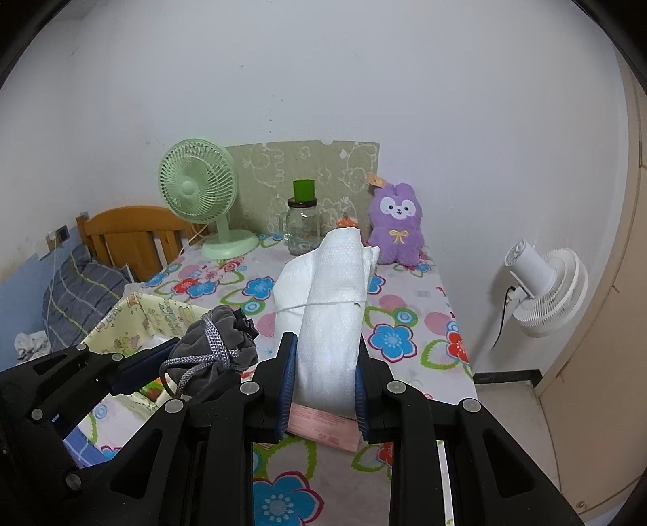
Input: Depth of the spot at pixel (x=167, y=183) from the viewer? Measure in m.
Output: ~0.48 metres
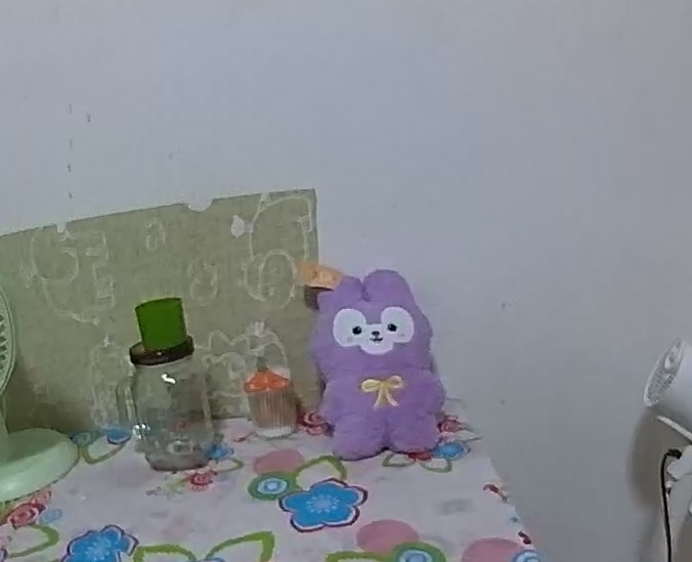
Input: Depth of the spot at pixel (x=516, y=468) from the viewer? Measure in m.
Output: ~0.84 metres
